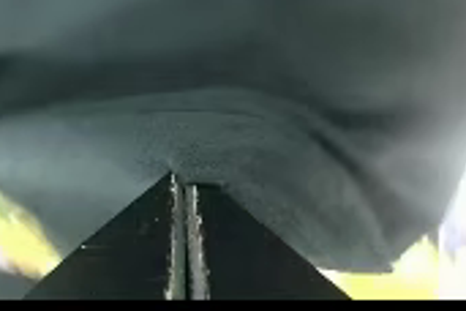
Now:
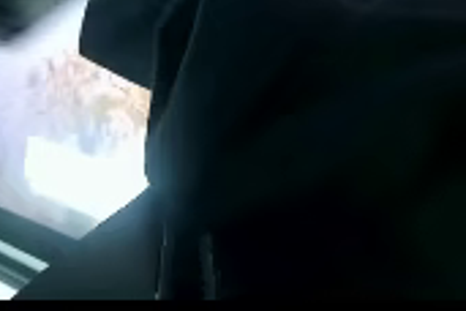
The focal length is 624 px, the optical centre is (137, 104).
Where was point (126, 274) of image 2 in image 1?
on the gripper
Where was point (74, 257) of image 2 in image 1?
on the gripper
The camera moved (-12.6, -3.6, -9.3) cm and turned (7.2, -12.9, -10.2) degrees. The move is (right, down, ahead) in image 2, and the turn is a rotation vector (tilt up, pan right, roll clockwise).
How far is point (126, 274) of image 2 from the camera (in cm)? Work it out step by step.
In image 1: it moves with the camera, so can't triangulate
Estimated depth: about 11.2 cm
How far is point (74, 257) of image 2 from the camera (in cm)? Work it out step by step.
In image 1: it moves with the camera, so can't triangulate
Estimated depth: about 11.7 cm
